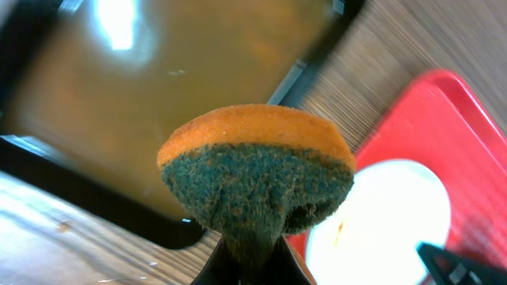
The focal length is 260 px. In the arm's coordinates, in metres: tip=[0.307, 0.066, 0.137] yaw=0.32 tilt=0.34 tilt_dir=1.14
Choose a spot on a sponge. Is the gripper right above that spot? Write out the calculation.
Sponge: at (256, 162)
Spot straight below the gripper: (215, 147)
Gap right in the image: about -0.004 m
Gap up in the image: about 0.034 m, ignoring height (the point only appears below the landing spot because of the viewpoint)
Image right, in the arm's axes = (cos(yaw), sin(yaw)) = (cos(0.32), sin(0.32)) = (0.949, 0.315)
Image up, in the arm's axes = (-sin(yaw), cos(yaw)) = (-0.315, 0.949)
Move = gap right * image right + gap up * image up = -0.004 * (0.949, 0.315) + 0.034 * (-0.315, 0.949) = (-0.015, 0.031) m
Target = tip + move = (0.307, 0.066) + (-0.015, 0.031) = (0.292, 0.097) m
Length of the move = sqrt((-0.015)^2 + 0.031^2) = 0.034 m
Lined up (within 0.02 m)? 0.034 >= 0.02, so no
